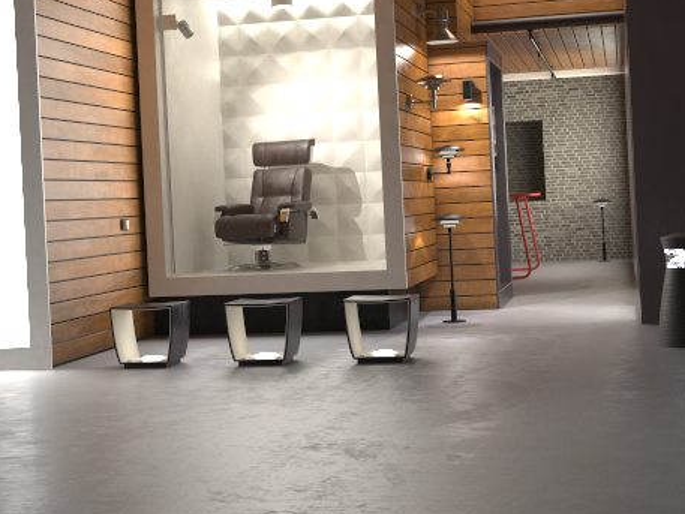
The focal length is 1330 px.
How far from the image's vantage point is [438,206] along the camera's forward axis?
11.5 meters

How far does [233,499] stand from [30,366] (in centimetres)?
439

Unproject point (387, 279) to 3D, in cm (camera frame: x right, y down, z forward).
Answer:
(33, 16, 987)

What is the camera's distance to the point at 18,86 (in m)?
8.52

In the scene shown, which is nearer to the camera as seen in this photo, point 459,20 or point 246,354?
point 246,354

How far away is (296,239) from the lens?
10.8 m

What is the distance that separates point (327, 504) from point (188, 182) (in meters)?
6.69

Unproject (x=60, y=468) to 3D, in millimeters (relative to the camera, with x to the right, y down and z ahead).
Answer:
(-1103, 825, 5223)

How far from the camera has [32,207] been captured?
854 cm

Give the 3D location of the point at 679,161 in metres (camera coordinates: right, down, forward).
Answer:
(2.42, -0.69, 9.53)

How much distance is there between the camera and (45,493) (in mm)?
4765

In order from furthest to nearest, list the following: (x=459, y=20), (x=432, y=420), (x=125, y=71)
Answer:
1. (x=459, y=20)
2. (x=125, y=71)
3. (x=432, y=420)

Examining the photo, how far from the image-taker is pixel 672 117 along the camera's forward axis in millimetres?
9526

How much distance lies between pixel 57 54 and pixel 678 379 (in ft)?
15.0

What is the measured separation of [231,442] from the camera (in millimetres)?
5607

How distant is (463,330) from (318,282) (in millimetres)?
1142

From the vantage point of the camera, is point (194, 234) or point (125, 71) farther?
point (194, 234)

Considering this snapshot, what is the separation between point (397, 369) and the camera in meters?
7.75

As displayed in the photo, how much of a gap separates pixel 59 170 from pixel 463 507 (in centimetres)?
523

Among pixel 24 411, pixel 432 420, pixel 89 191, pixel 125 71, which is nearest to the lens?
pixel 432 420

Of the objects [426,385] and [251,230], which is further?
[251,230]

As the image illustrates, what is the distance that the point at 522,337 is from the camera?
29.9 feet

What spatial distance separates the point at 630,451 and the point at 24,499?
2224mm
